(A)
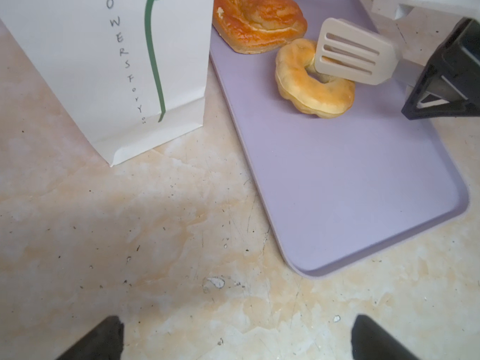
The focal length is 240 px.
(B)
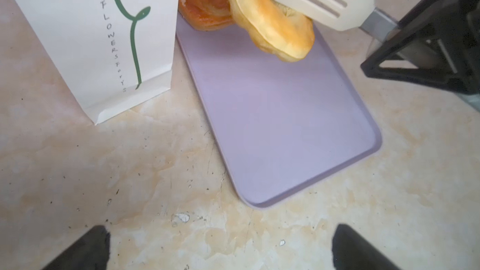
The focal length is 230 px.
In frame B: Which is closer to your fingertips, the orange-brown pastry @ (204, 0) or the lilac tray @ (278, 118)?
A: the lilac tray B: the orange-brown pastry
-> A
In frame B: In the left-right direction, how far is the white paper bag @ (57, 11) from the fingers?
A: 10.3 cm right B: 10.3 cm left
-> B
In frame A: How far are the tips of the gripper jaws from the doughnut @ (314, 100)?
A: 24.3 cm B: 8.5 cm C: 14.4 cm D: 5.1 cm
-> A
